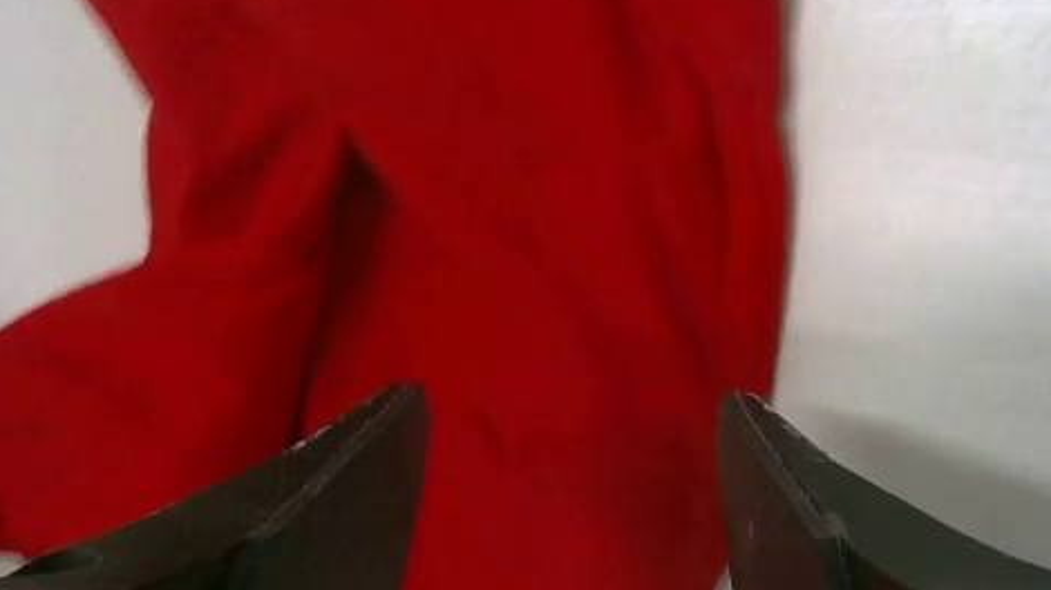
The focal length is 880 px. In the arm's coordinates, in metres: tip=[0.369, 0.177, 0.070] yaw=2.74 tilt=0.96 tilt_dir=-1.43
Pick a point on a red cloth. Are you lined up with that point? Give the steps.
Red cloth: at (448, 150)
Going straight down, the gripper lands at: (717, 376)
Offset right in the image: about -0.064 m
Offset up in the image: about 0.050 m
Image right, in the arm's axes = (cos(yaw), sin(yaw)) = (cos(2.74), sin(2.74)) = (-0.920, 0.391)
Image up, in the arm's axes = (-sin(yaw), cos(yaw)) = (-0.391, -0.920)
Move = offset right * image right + offset up * image up = -0.064 * (-0.920, 0.391) + 0.050 * (-0.391, -0.920) = (0.039, -0.071) m
Goal = tip + move = (0.369, 0.177) + (0.039, -0.071) = (0.408, 0.106) m
Length of the move = sqrt(0.039^2 + (-0.071)^2) = 0.081 m
Lined up (within 0.02 m)? 0.081 >= 0.02, so no
